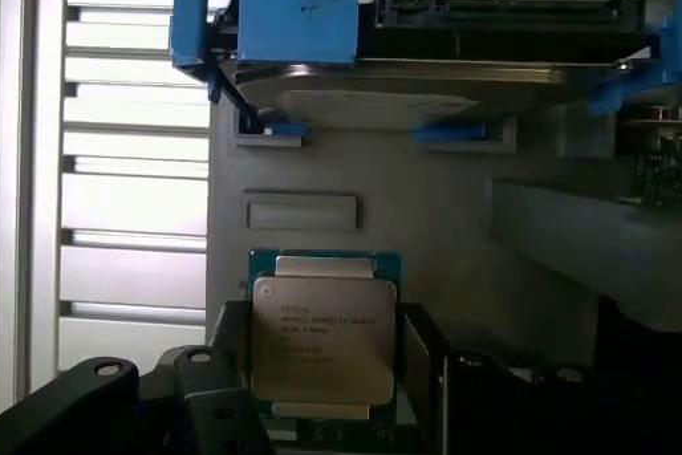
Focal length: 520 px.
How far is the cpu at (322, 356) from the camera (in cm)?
13.8
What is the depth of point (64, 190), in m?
0.281
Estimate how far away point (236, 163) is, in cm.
26.9
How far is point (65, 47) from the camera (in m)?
0.279
